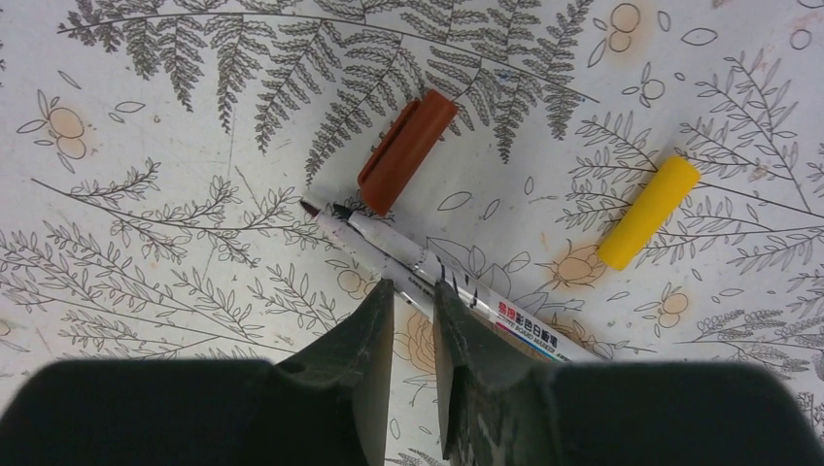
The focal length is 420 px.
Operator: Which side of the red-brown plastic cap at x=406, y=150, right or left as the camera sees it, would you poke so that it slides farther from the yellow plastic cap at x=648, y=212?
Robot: right
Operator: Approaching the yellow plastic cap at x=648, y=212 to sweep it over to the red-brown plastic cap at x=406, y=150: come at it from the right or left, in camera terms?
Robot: right
